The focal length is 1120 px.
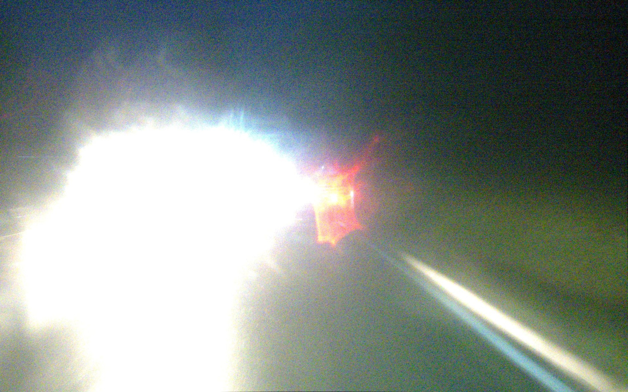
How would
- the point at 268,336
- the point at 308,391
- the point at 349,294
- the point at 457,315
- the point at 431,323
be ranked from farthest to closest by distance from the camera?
the point at 349,294
the point at 457,315
the point at 431,323
the point at 268,336
the point at 308,391

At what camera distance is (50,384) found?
8249 mm

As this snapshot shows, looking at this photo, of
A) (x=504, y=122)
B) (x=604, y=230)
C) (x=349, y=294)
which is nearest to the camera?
(x=349, y=294)

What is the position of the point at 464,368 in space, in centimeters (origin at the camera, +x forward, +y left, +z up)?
(909, -124, -142)

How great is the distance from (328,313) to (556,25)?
17128mm

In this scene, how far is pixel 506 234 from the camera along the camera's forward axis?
20986 millimetres

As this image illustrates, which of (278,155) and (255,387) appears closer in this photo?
(255,387)

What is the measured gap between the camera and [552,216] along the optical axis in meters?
20.0

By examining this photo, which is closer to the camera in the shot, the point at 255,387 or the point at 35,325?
the point at 255,387

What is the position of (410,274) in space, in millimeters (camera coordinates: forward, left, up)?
(17989, -1589, -1324)

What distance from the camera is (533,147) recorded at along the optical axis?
31.4m

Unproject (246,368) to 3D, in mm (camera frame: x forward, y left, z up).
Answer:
(8870, 520, -1393)

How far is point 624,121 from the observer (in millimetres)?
23989

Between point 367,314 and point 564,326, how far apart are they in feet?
8.49

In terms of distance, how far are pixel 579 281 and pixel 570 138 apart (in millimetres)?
14563

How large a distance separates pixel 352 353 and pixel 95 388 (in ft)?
8.09

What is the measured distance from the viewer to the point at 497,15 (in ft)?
116

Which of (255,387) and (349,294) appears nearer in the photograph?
(255,387)

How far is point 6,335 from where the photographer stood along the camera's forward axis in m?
9.80

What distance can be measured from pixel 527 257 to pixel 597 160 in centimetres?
839

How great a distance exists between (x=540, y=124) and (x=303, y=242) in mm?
8852

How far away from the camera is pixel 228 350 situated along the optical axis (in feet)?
32.5

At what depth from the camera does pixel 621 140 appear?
79.5 feet
